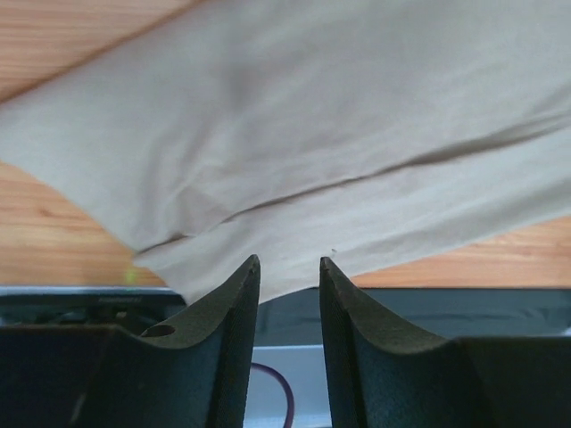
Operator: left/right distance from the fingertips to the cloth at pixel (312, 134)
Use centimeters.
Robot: Right by 1.3cm.
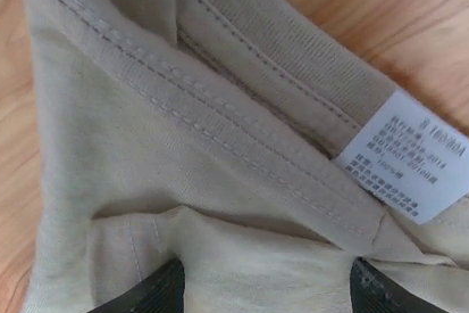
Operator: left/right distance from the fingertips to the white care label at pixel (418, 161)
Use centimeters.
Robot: Right by 4.1cm.
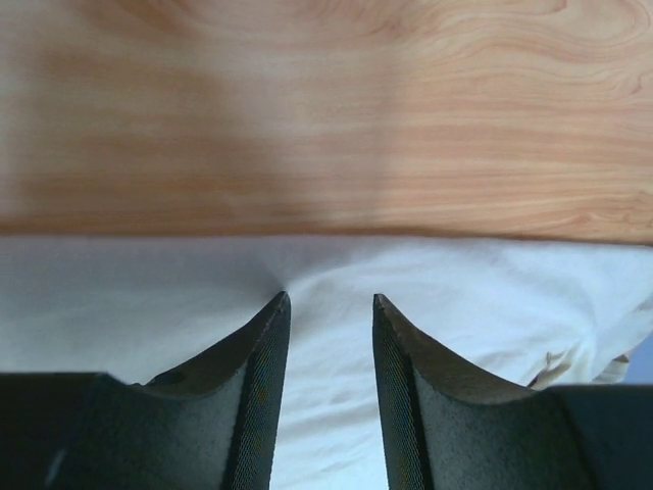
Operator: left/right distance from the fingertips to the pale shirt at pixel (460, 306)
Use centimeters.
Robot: Right by 7.7cm.
